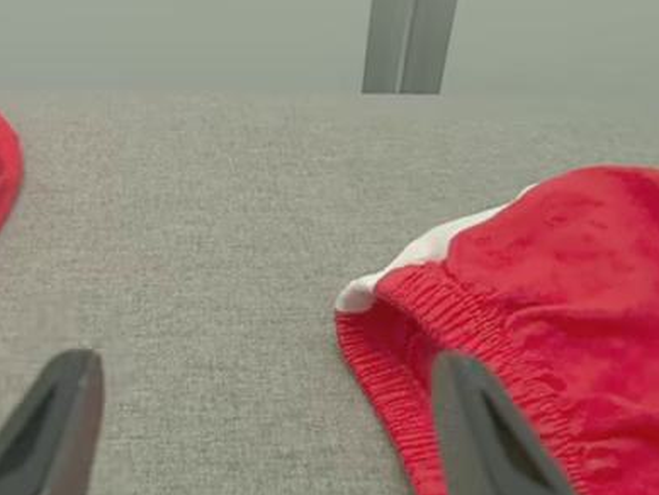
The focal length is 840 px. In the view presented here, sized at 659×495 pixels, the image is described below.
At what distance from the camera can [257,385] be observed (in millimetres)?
246

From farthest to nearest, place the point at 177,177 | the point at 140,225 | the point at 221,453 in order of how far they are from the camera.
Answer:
the point at 177,177 > the point at 140,225 > the point at 221,453

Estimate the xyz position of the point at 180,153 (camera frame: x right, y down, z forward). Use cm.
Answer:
(-6.8, -4.2, 37.7)

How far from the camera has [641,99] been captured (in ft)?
2.751

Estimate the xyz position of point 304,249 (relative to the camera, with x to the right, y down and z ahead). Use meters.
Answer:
(-0.010, 0.001, 0.309)

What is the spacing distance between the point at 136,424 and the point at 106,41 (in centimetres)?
56.8

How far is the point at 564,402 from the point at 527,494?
0.499 feet

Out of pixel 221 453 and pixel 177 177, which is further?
pixel 177 177

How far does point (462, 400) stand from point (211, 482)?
13.5 cm

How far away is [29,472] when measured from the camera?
0.260 ft

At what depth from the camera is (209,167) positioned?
0.365 meters

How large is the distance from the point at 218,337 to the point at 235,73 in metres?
0.533

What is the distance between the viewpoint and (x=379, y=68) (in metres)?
0.786

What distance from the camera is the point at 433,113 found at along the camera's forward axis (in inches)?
17.57

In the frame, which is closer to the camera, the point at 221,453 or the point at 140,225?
the point at 221,453

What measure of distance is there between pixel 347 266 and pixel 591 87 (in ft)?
1.937

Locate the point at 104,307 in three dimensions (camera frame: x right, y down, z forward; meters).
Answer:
(-0.075, 0.020, 0.270)

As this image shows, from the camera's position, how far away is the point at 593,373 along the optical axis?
24.0cm

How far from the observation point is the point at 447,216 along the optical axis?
33.9 centimetres

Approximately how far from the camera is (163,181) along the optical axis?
35.0 cm

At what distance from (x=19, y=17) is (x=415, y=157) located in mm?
465

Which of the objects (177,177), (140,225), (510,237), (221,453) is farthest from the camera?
(177,177)

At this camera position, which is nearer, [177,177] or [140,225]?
[140,225]
